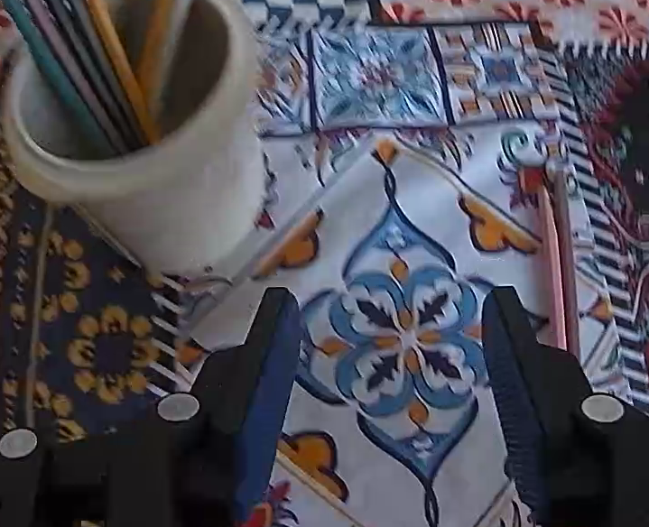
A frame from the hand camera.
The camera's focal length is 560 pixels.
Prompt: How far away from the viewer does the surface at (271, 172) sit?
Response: Approx. 0.258 meters

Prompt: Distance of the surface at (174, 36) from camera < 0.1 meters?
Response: No

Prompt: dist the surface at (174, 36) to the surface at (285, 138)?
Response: Approx. 0.090 meters

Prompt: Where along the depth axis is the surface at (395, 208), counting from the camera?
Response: Approx. 0.250 meters

